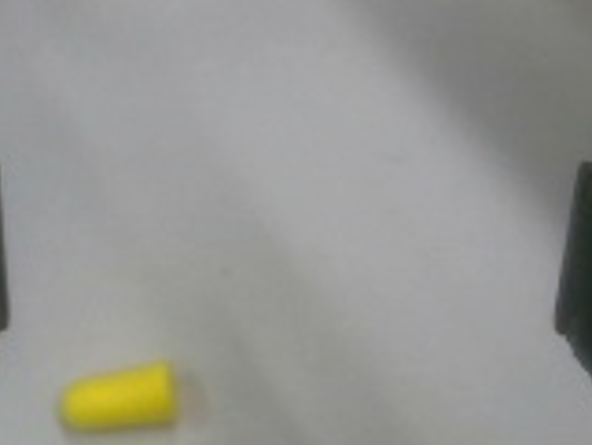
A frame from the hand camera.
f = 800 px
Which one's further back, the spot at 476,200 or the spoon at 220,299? Not in this picture.
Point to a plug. 119,402
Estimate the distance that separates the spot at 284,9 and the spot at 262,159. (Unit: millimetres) 56 mm.
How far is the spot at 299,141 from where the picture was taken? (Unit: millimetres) 214 mm.
